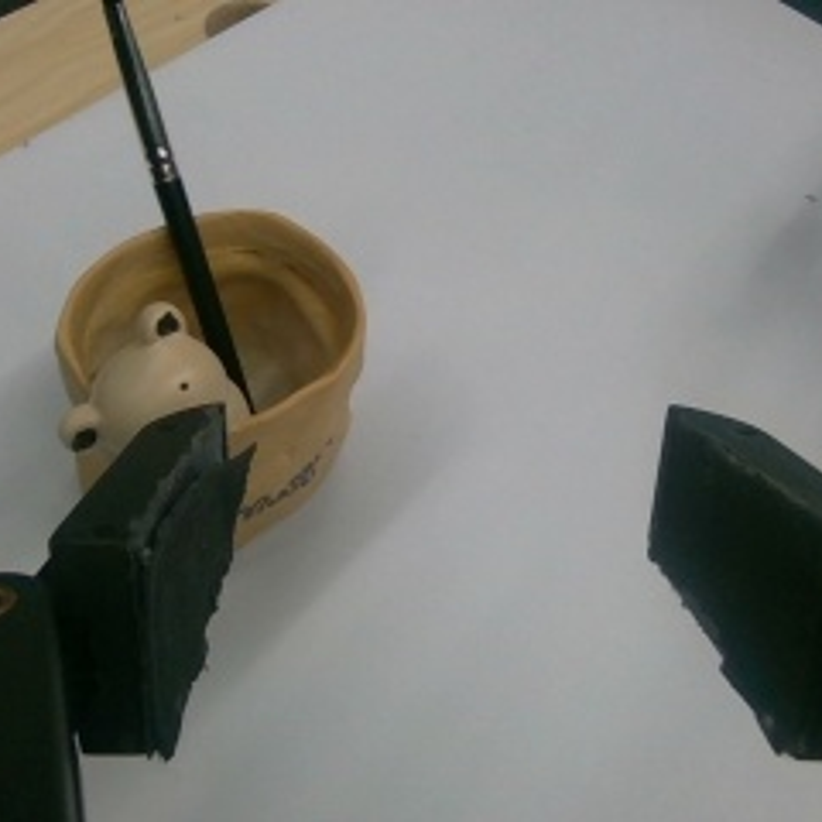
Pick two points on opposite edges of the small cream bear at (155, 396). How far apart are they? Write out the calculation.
Physical size ≈ 3.0 cm
Edges: (95, 447), (211, 350)
Size in pixels = √((211 - 95)² + (447 - 350)²) = 151 px
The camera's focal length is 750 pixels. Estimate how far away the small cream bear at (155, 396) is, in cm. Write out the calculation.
Depth = focal length · physical size / size in pixels = 750 · 3.0 / 151 = 14.9 cm
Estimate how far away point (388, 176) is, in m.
0.325
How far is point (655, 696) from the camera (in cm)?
23.5
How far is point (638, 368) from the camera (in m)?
0.296
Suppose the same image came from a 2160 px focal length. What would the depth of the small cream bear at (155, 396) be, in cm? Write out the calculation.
Depth = focal length · physical size / size in pixels = 2160 · 3.0 / 151 = 42.9 cm
